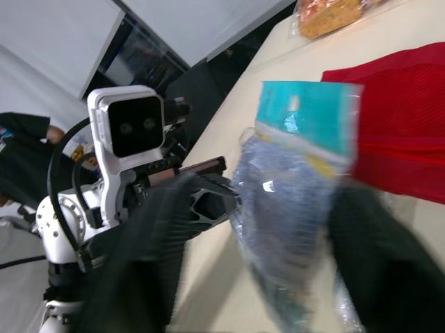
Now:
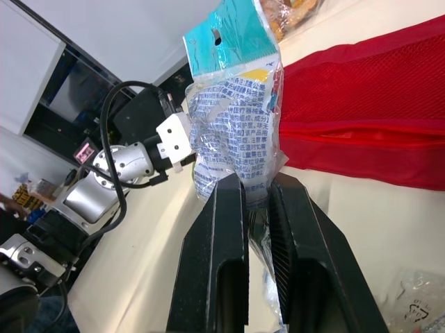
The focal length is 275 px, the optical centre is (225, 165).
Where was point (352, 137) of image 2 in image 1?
out of view
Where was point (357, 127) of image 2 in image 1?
out of view
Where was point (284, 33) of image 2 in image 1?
[360, 13]
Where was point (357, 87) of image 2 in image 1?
out of view
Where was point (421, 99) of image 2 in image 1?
out of view
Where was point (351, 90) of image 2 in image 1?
out of view
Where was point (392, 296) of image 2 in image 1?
out of view
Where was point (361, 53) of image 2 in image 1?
out of view
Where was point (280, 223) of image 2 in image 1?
on the gripper
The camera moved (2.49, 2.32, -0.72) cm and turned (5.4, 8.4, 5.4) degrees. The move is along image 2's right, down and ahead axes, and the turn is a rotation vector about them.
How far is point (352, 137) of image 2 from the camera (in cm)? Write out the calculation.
In image 1: out of view, so can't triangulate
Estimated depth ≈ 25.9 cm
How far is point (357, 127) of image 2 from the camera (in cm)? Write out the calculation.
In image 1: out of view, so can't triangulate
Estimated depth ≈ 25.2 cm
